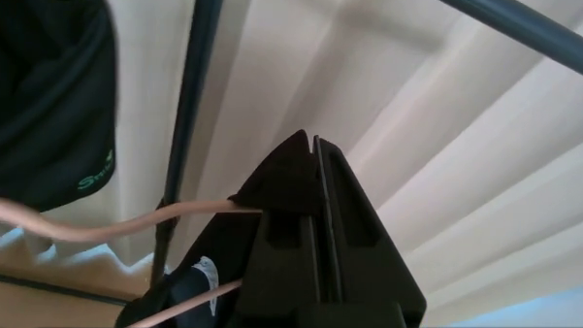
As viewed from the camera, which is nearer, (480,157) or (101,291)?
(480,157)

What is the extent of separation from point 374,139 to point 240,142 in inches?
10.22

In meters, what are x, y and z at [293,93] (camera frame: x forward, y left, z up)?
(0.528, -0.003, 0.118)

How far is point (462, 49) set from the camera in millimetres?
416

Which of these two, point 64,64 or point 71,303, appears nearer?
point 64,64

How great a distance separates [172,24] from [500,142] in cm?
54.6

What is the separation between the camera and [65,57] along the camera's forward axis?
412 mm

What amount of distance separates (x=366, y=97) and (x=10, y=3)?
0.46m

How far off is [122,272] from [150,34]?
3.085 feet

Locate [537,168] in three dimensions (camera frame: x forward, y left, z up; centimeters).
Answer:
(54.6, -42.8, -0.8)

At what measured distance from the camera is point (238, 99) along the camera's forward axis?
1.786 ft

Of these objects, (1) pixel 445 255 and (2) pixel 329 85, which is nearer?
(2) pixel 329 85

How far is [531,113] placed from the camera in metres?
0.47

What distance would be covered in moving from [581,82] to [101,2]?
0.65 m

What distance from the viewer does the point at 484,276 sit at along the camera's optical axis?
857 millimetres

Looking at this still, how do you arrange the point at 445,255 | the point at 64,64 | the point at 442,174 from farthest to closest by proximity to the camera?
the point at 445,255 > the point at 442,174 > the point at 64,64

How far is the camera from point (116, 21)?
17.63 inches

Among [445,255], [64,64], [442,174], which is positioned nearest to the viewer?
[64,64]

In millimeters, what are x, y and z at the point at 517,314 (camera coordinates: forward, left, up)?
(945, -680, -455)

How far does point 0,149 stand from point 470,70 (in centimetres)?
67.8

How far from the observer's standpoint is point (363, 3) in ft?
1.33

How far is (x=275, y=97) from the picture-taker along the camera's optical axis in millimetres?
536

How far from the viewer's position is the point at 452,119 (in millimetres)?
502
